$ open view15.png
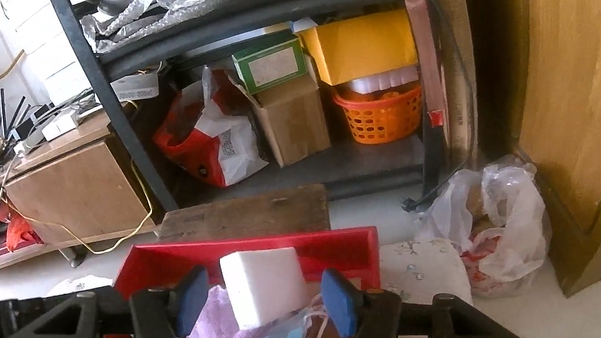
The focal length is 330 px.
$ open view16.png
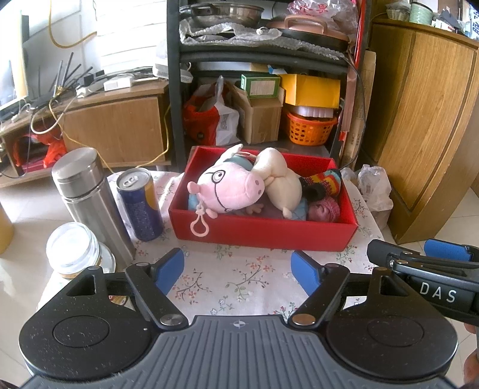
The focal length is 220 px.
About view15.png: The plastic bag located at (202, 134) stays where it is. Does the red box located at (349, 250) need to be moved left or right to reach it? left
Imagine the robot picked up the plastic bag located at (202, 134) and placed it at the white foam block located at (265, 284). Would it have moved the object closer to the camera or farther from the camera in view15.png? closer
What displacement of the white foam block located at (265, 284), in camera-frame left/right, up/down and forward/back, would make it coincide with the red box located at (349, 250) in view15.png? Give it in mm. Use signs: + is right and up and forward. 83, 15, 62
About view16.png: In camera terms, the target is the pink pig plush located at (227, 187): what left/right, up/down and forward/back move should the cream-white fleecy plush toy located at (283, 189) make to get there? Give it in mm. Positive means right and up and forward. -79, 1, -42
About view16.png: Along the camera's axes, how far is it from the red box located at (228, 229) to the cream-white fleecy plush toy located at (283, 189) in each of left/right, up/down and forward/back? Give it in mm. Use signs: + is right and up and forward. 80, 57, -9
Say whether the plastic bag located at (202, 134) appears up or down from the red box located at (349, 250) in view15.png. up
